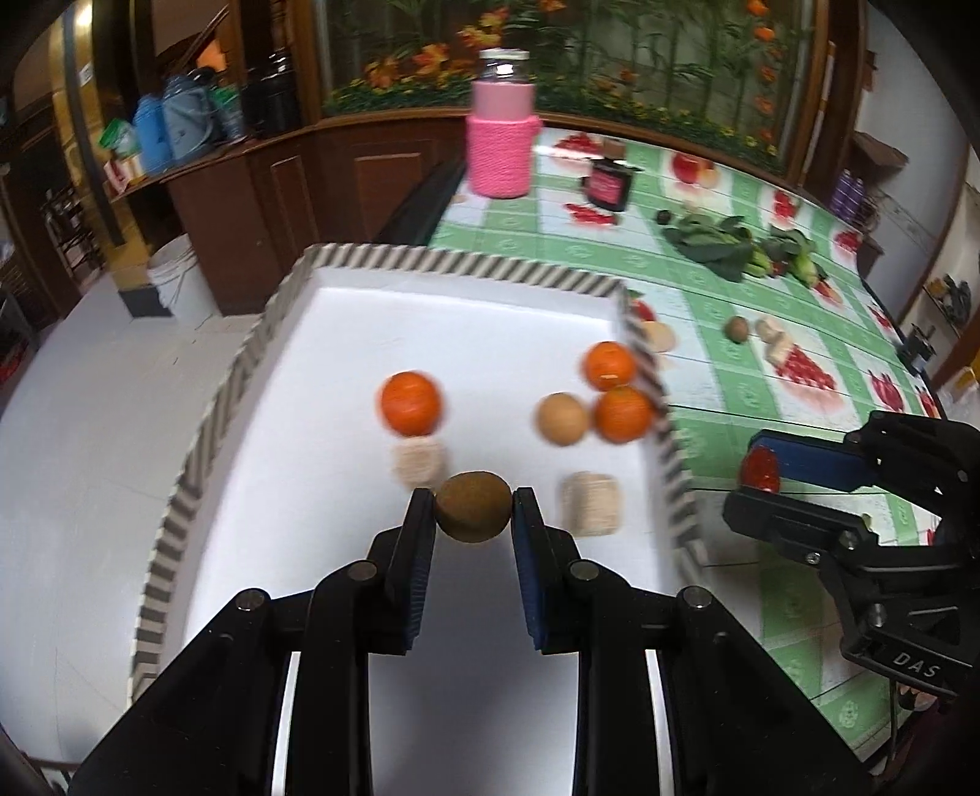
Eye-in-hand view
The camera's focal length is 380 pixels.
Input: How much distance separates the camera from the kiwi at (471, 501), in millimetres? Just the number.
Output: 109
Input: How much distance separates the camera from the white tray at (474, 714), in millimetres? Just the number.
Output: 114
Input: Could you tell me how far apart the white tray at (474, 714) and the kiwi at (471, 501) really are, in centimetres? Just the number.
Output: 9.7
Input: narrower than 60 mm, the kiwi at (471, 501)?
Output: Yes.
